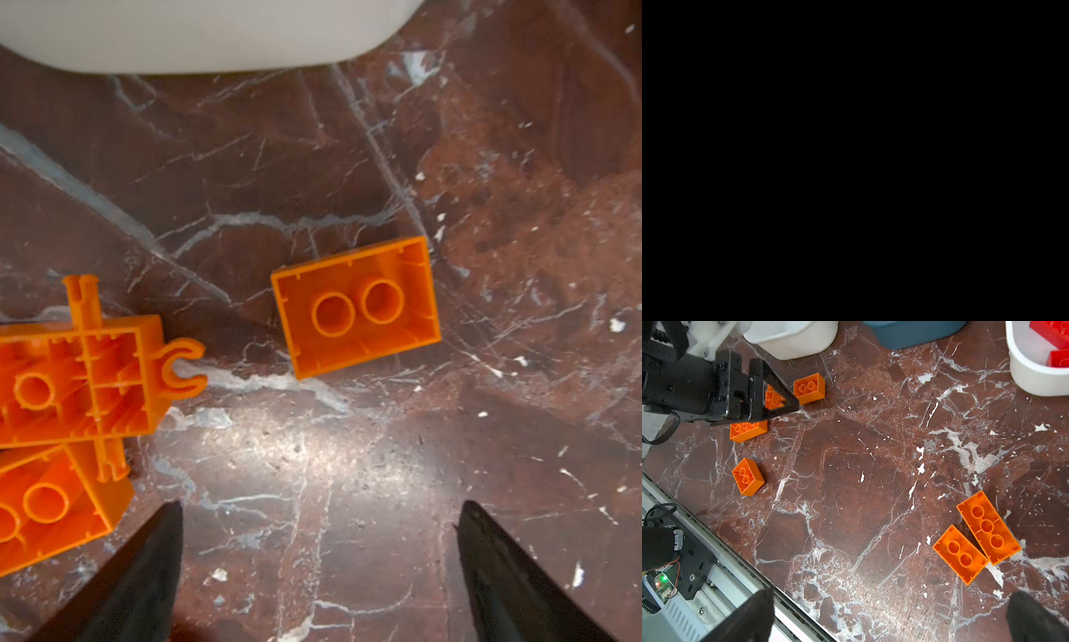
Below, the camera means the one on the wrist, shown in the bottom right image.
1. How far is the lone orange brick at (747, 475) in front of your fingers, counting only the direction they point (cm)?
27.1
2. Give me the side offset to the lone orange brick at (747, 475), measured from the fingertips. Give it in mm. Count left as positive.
+215
